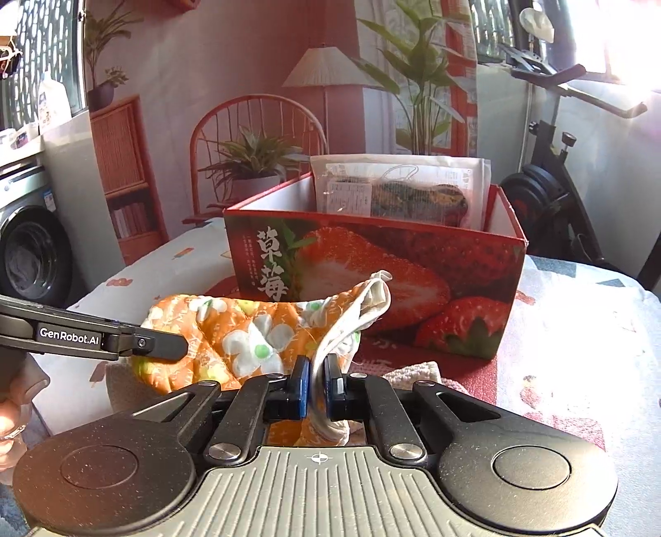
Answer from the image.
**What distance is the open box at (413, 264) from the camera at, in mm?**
262 millimeters.

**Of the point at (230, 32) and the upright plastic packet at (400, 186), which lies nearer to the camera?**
The upright plastic packet at (400, 186).

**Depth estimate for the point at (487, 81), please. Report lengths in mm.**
982 millimeters.

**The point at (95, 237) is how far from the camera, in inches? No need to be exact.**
46 inches.

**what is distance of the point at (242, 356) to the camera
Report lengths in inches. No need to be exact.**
8 inches.

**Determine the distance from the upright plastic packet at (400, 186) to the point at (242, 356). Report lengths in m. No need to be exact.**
0.34 meters.

